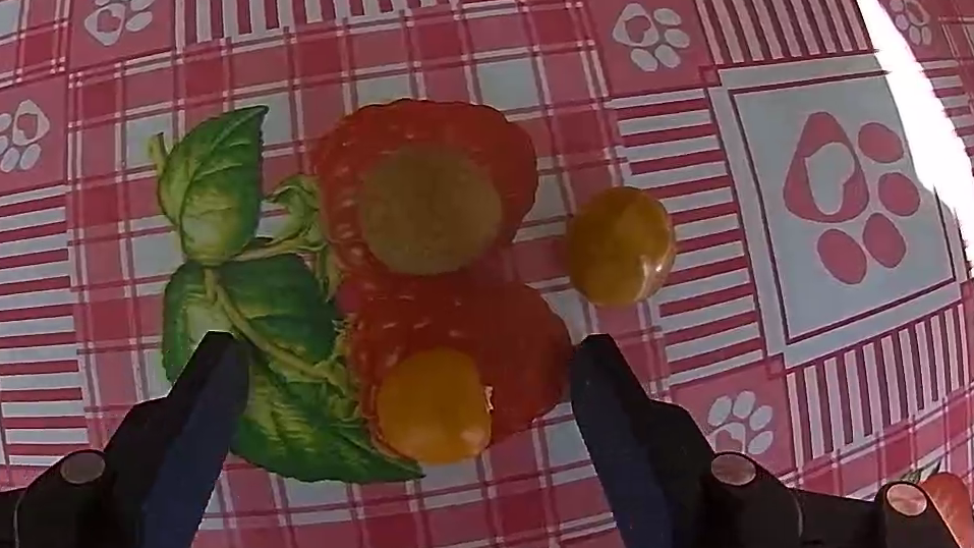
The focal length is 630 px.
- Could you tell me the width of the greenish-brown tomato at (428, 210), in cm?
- 2.6 centimeters
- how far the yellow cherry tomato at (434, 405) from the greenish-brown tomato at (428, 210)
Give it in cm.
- 3.5 centimeters
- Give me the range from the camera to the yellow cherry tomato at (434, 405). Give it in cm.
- 10.6 centimeters
